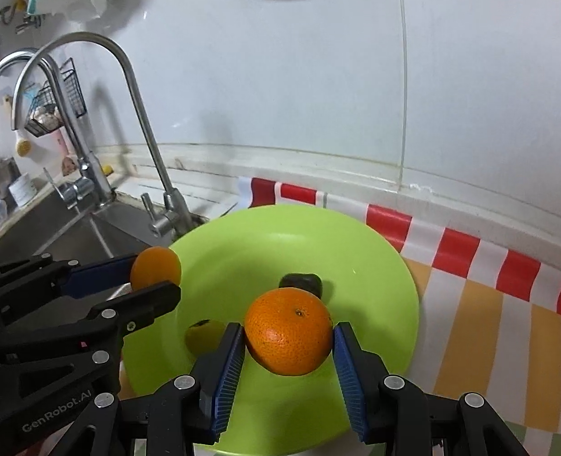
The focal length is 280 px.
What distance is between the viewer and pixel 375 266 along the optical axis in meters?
0.200

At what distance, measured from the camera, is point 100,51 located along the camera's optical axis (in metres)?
0.353

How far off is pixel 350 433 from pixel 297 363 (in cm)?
7.2

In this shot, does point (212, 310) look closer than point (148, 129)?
Yes

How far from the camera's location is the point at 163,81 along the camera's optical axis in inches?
12.77

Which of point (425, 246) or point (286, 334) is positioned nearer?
point (286, 334)

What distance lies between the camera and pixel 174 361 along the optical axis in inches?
6.49

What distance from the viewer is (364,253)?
213 millimetres

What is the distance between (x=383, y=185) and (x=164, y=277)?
0.194m

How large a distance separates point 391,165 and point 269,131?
133mm

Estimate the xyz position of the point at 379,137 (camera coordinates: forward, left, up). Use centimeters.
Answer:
(22.4, -8.5, 8.0)

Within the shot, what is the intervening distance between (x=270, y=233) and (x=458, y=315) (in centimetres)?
17.6

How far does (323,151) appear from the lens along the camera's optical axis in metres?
0.267

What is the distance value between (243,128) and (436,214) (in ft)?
0.728

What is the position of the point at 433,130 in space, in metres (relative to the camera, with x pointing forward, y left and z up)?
(0.191, -0.121, 0.082)

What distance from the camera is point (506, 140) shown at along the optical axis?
0.155 meters

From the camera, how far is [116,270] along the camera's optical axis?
0.147 meters

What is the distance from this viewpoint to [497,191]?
0.181 m

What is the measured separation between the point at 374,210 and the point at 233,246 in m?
0.132

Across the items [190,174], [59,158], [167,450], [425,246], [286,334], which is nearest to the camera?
[167,450]

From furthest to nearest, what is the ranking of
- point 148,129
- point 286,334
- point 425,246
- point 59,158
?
point 59,158
point 148,129
point 425,246
point 286,334

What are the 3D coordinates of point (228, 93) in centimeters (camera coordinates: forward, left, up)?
(28.4, 5.8, 15.1)

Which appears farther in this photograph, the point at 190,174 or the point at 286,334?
the point at 190,174
